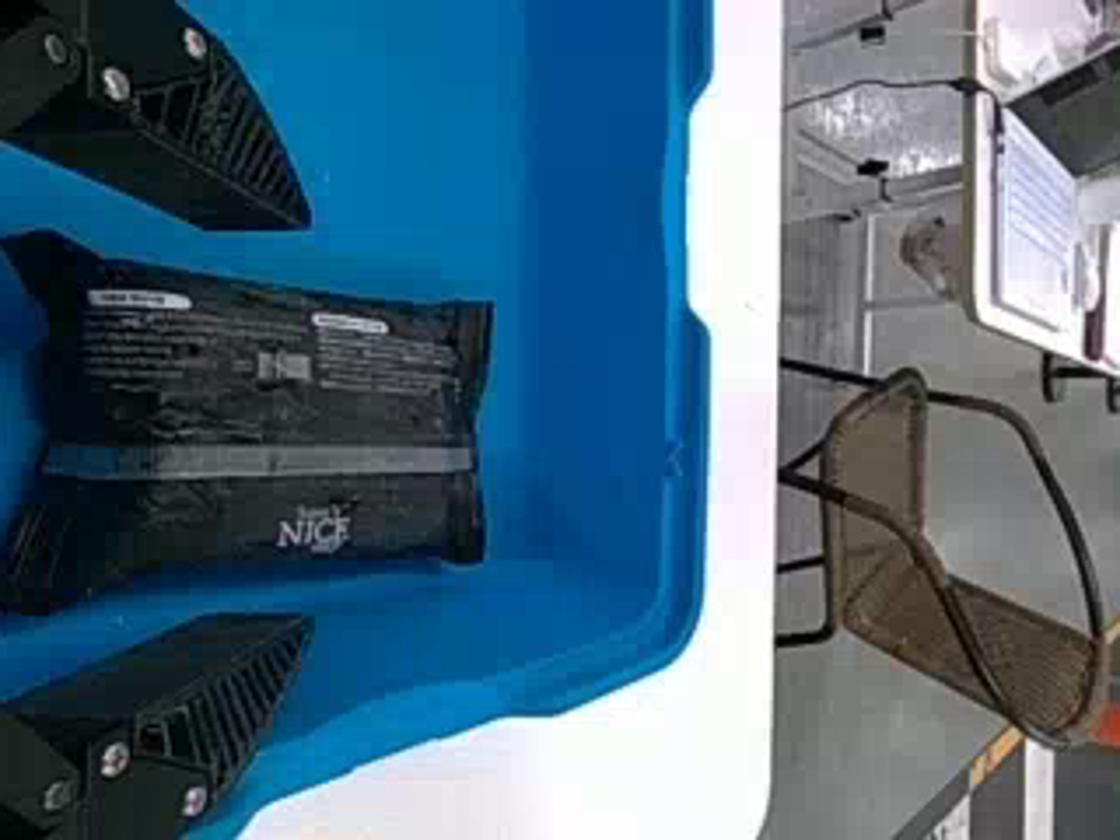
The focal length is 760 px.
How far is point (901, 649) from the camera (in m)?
1.27
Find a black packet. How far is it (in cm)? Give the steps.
Pixel: (264, 407)
Edges: (52, 423), (475, 436)
Size in pixels = √((475 − 52)² + (436 − 423)²) = 423 px
Actual size ≈ 11.2 cm
Depth = focal length × actual size ÷ size in pixels = 760 × 11.2 ÷ 423 = 20.1 cm
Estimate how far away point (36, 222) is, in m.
0.18
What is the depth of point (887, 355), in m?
2.41
